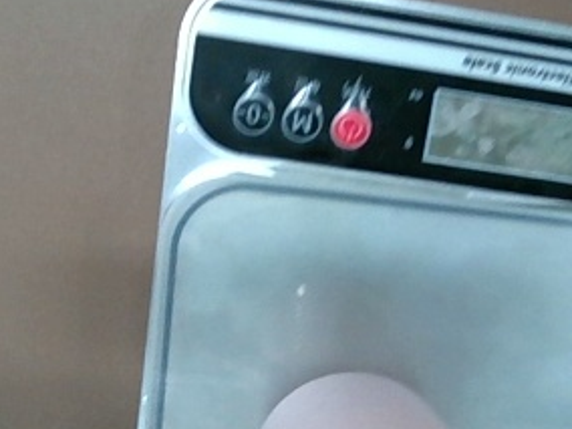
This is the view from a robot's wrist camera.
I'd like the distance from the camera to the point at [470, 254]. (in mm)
About 224mm.
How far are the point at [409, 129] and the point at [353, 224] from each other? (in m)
About 0.033m.
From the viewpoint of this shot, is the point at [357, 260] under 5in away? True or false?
False.
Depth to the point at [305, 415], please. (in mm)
About 201mm.
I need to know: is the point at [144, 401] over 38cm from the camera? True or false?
False.
